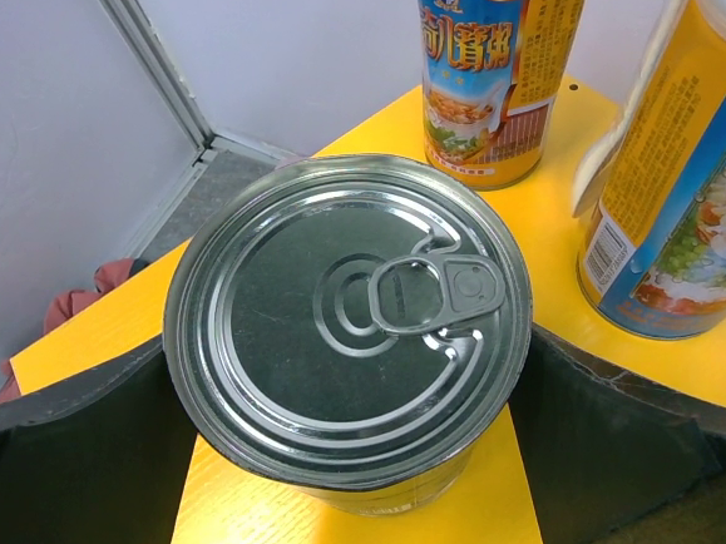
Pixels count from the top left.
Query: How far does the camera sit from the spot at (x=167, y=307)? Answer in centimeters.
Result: 10.7
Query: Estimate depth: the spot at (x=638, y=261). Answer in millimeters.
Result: 175
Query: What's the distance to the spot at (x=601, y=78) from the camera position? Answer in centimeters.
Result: 39.6
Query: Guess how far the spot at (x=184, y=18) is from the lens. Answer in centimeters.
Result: 61.4
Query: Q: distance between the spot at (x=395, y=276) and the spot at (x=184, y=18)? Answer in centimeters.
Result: 64.5
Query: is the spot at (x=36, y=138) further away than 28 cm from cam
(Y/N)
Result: Y
